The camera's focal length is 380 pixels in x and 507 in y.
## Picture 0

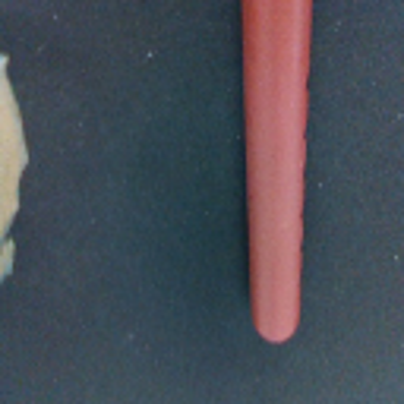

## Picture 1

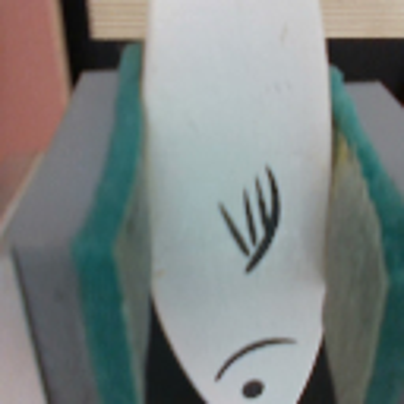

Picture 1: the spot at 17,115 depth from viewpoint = 0.208 meters
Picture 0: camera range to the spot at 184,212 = 0.142 meters
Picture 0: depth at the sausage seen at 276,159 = 0.117 meters
